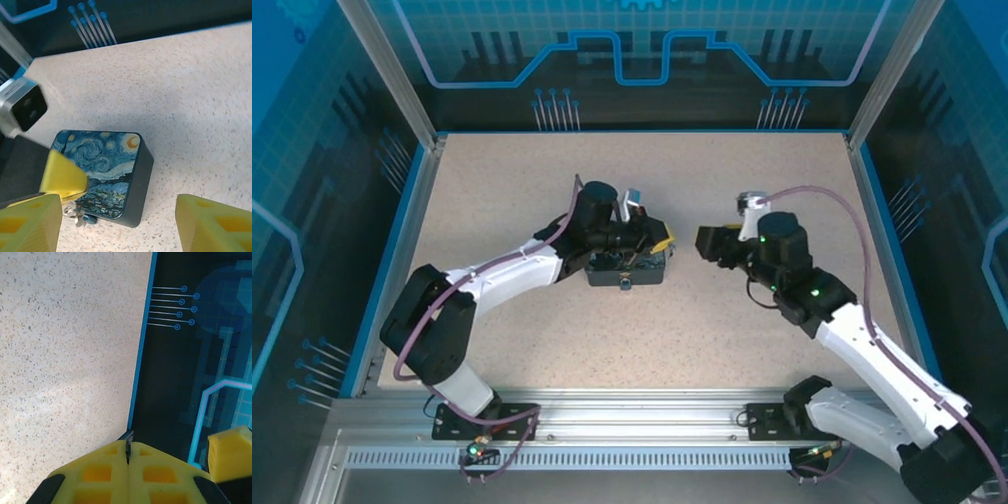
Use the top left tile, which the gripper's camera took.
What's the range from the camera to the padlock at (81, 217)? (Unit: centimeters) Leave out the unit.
31.9

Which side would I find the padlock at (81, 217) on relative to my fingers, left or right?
left

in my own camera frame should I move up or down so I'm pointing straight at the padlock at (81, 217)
down

